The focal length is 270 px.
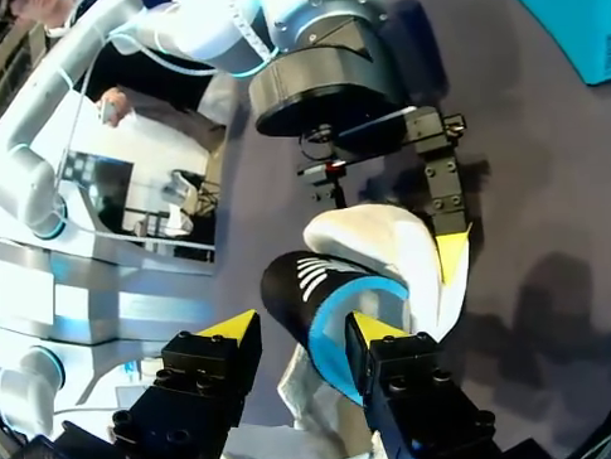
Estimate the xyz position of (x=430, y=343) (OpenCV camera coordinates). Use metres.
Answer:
(0.044, 0.041, 0.080)

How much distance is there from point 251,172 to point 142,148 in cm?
277.5

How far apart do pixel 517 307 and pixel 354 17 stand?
0.234 m

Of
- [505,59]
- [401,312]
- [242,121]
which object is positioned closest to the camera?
[401,312]

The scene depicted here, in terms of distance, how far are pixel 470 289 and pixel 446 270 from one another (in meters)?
0.051

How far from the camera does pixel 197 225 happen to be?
222.9 centimetres

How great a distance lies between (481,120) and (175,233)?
2.359 m

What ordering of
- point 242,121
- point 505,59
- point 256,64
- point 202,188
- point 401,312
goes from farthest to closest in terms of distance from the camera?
point 202,188 → point 242,121 → point 256,64 → point 505,59 → point 401,312

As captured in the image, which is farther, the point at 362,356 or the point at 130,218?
the point at 130,218

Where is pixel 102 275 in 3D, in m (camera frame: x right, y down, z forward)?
(-0.538, 0.131, 0.549)

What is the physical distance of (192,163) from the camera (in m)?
2.966

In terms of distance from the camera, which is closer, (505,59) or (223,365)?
(223,365)

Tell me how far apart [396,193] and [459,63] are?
0.494ft

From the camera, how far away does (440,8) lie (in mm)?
201

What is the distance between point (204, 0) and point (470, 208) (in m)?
0.306

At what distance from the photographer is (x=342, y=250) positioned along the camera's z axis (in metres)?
0.134

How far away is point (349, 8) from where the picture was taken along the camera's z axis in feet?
0.434

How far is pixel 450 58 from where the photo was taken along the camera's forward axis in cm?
19.7

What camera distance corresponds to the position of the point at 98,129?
2.077 meters

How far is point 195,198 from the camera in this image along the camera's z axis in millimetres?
2040

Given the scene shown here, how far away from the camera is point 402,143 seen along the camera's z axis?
150 mm

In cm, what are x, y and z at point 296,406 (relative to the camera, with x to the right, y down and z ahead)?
(-0.5, 11.2, 14.1)

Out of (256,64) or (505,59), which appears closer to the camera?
(505,59)
